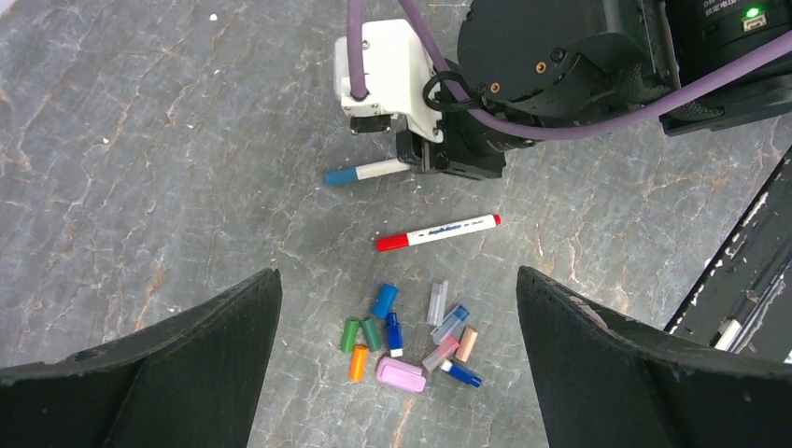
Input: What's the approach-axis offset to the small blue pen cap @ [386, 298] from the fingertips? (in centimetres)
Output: Roughly 10.7 centimetres ahead of the tips.
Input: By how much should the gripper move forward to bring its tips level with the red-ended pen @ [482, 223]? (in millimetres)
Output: About 173 millimetres.
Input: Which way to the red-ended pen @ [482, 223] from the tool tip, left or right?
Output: Easy: right.
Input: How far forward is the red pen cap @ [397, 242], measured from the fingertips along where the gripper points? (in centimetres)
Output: The red pen cap @ [397, 242] is 15.1 centimetres ahead.
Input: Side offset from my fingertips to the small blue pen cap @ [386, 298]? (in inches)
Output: Roughly 0.5 inches to the left for the small blue pen cap @ [386, 298].
